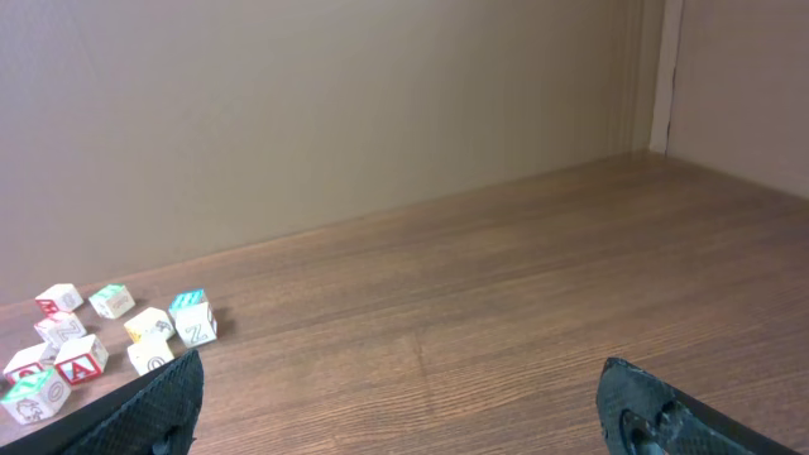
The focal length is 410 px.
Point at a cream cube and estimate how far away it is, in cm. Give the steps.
Location: (110, 301)
Endpoints: (104, 289), (121, 314)
Size in the image = √((121 − 104)² + (314 − 289)²) = 30 px
Physical size ≈ 3.6 cm
Depth = focal length × physical size / size in the image = 410 × 3.6 / 30 = 49.2 cm
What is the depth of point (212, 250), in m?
0.615
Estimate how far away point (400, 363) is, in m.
0.350
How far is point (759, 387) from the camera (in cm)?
27.6
